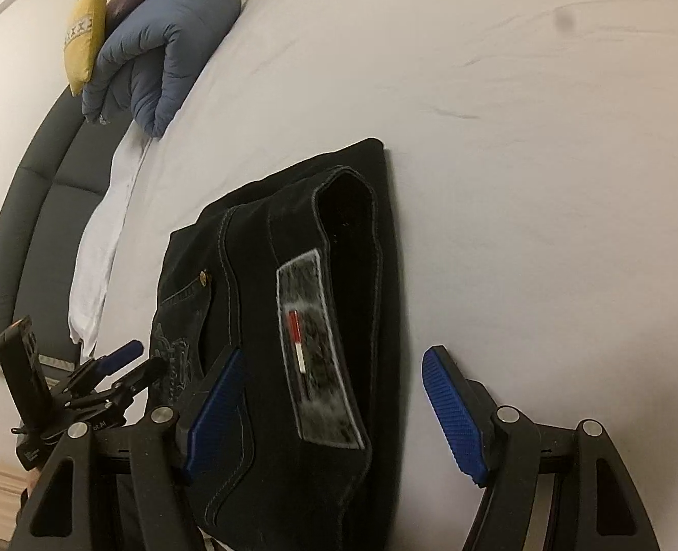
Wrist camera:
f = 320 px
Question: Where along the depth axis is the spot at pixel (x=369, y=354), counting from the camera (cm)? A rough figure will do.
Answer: 12 centimeters

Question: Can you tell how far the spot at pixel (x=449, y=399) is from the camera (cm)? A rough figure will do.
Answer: 9 centimeters

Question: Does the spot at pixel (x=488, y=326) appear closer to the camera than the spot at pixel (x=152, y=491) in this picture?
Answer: no

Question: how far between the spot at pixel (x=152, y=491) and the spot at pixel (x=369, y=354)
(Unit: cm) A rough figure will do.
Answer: 9 centimeters

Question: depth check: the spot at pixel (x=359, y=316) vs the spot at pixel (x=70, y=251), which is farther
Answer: the spot at pixel (x=70, y=251)

